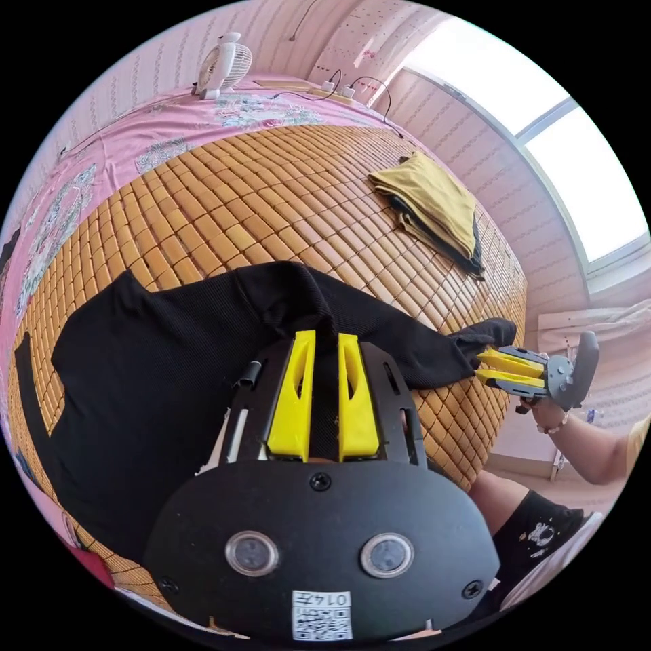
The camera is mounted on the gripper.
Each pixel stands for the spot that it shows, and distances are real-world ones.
If I drew a straight line from the spot at pixel (417, 353) to the spot at pixel (304, 215), how long would it be? 24.3 centimeters
Where along the depth axis is the spot at pixel (395, 199), counting from the camera? 28.5 centimeters
Estimate the distance between the camera and the spot at pixel (417, 353). 23.5 centimeters
Quick one: depth of the spot at pixel (166, 307)? 15.4 centimeters
